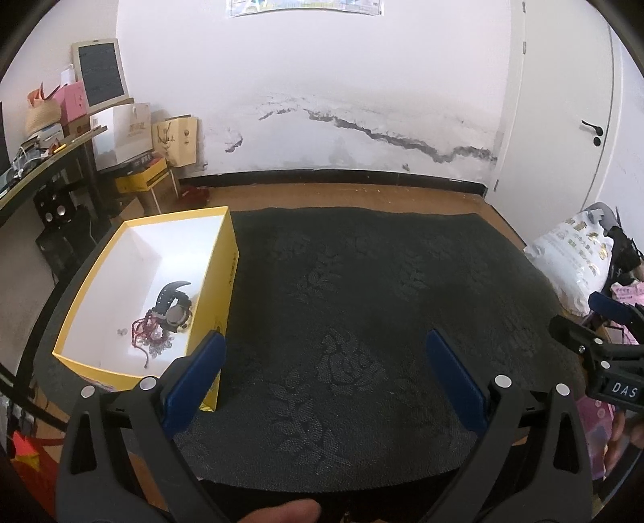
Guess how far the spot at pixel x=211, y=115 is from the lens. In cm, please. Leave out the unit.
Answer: 132.5
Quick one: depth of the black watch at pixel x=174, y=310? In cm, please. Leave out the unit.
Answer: 31.5
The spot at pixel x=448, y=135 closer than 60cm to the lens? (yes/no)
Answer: No
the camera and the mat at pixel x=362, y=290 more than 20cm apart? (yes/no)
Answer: Yes
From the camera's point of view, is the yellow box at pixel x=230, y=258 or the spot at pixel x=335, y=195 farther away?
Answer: spot at pixel x=335, y=195
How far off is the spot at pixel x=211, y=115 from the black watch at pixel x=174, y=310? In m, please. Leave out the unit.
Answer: 1.544
